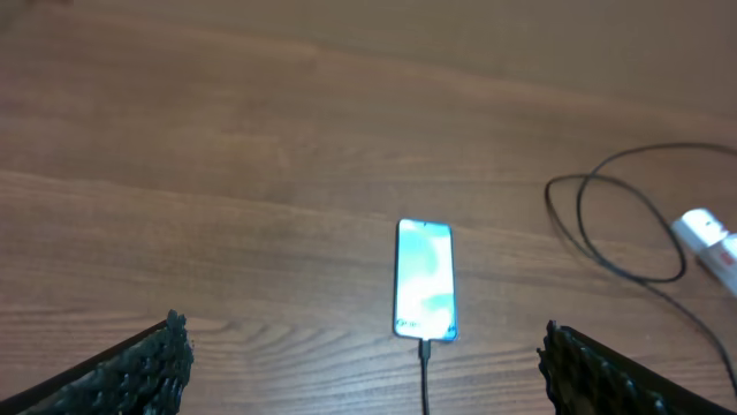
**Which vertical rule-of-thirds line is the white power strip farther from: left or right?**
left

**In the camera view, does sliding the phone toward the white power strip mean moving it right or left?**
right

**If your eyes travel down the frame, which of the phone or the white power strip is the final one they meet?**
the phone

